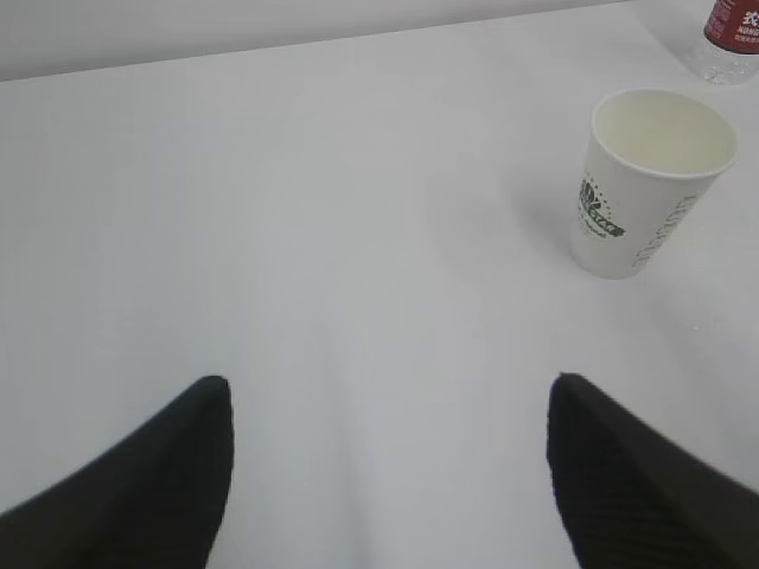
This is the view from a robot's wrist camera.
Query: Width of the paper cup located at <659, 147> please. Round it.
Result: 3 in
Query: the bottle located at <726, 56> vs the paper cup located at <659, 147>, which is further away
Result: The bottle sits farther back.
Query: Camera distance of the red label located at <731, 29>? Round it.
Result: It's roughly 21 in from the lens.
